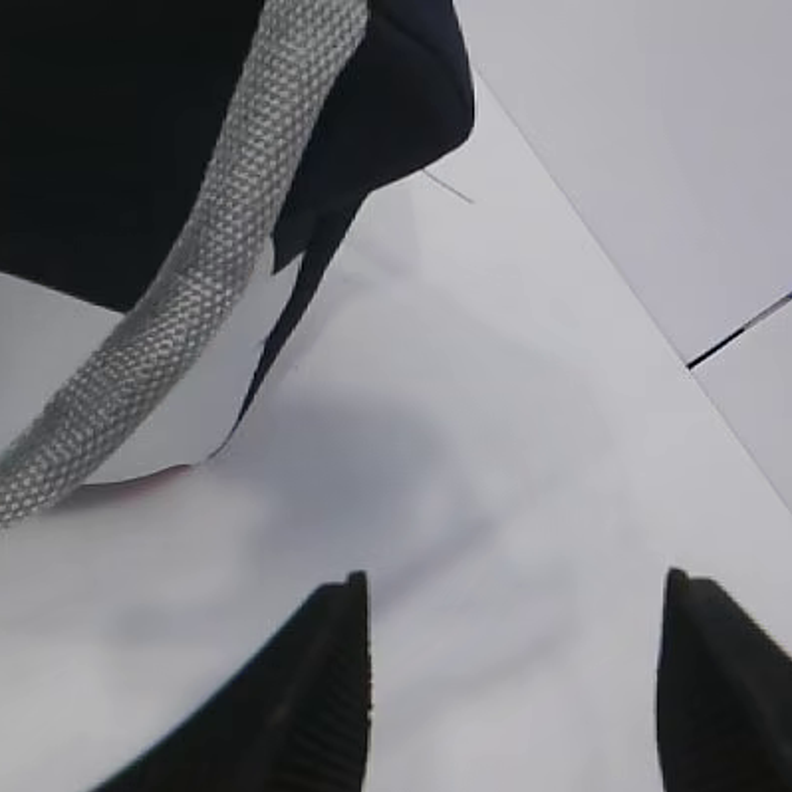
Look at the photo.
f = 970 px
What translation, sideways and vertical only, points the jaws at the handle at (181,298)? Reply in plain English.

The horizontal and vertical correction to target the handle at (181,298) is 0.06 metres left and 0.02 metres up.

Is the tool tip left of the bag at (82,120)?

No

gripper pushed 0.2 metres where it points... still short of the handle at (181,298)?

No

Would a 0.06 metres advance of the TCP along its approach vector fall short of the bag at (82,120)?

Yes

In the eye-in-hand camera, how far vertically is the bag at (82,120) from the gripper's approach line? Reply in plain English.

In the tool frame, the up-or-down offset from the tool line to the bag at (82,120) is 0.05 metres up.

